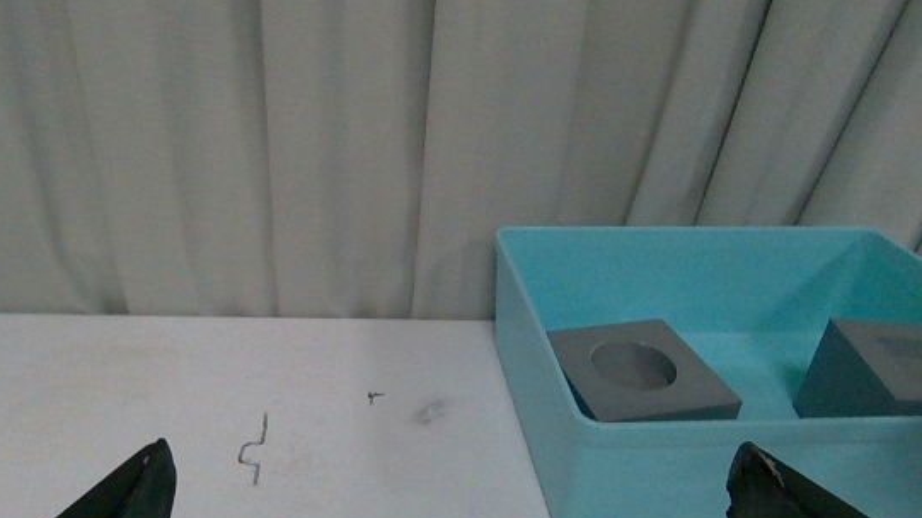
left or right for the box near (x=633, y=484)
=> right
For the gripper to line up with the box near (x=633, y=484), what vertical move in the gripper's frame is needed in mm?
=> down: 197
